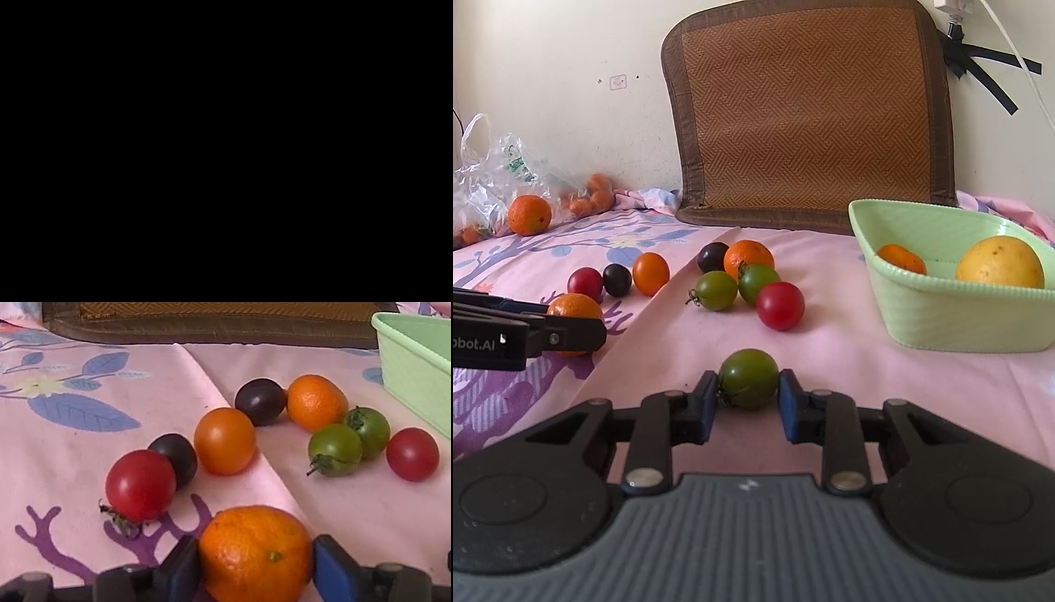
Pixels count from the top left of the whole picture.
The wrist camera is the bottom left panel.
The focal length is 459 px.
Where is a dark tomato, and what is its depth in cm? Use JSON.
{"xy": [174, 456], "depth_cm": 19.6}
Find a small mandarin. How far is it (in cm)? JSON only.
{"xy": [315, 401], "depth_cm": 25.6}
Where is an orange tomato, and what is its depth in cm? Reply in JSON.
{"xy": [224, 441], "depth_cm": 21.1}
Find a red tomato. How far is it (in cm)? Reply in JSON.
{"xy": [413, 454], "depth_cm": 23.6}
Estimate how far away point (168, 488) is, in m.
0.18
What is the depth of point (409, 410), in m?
0.33
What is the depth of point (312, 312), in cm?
46.6
